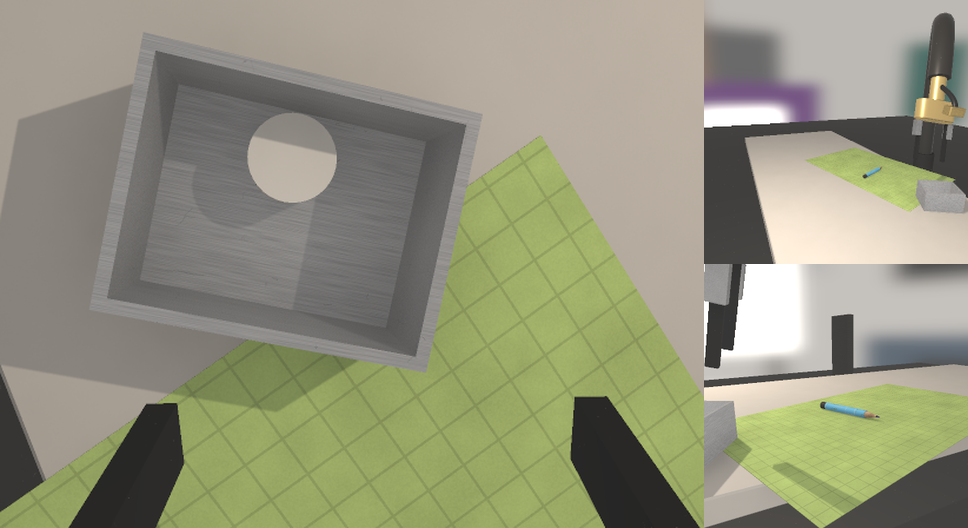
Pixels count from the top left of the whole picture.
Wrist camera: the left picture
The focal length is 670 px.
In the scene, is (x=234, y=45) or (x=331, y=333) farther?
(x=234, y=45)

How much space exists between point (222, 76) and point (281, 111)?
0.128 ft

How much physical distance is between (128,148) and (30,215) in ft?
0.239

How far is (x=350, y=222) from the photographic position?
0.249 m

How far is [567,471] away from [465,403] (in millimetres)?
51

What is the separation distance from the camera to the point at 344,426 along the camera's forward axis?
0.845 feet

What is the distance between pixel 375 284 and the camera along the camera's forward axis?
0.826 ft

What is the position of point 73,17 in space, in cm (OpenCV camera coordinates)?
(-9.8, -8.6, 23.4)

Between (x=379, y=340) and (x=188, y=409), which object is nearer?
(x=379, y=340)

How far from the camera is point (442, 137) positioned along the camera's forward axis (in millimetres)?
227

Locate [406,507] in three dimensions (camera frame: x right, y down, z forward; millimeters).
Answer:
(21, 95, 263)

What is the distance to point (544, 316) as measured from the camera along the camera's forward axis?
264mm

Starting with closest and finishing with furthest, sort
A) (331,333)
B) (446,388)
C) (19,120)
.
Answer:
(331,333)
(19,120)
(446,388)

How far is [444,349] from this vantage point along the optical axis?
26.0 centimetres

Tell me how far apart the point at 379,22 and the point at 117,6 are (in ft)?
0.308

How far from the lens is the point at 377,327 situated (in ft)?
0.823

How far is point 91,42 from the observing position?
0.236m

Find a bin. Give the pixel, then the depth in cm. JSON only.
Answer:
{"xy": [267, 252], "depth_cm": 24.6}

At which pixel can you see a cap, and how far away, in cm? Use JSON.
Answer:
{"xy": [292, 158], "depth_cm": 22.1}
